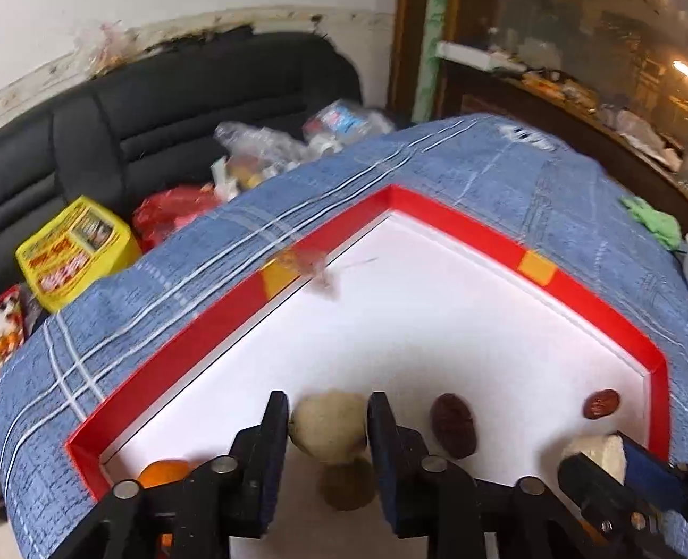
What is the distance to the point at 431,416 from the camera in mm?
130

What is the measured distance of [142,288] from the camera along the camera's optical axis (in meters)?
0.165

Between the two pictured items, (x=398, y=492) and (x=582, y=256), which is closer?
(x=398, y=492)

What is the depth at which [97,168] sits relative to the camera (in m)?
0.669

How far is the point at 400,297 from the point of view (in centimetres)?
19.0

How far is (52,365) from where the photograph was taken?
0.401ft

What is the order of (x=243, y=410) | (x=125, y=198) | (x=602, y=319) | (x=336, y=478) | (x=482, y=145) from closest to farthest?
(x=336, y=478)
(x=243, y=410)
(x=602, y=319)
(x=482, y=145)
(x=125, y=198)

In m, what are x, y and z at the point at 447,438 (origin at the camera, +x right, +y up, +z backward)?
(0.045, -0.065, -0.121)

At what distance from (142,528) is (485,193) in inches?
13.68

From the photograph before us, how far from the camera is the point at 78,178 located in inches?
25.30

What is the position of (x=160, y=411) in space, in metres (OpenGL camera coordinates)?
(-0.084, -0.059, -0.124)

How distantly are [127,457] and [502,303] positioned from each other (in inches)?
9.01

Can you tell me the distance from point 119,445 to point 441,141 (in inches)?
17.44

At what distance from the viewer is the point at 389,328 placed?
0.173 m

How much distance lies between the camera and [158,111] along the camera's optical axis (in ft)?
2.411

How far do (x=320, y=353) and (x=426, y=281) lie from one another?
0.086 meters

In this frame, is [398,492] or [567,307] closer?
[398,492]

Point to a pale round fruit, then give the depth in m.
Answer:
[327,430], 0.097 m
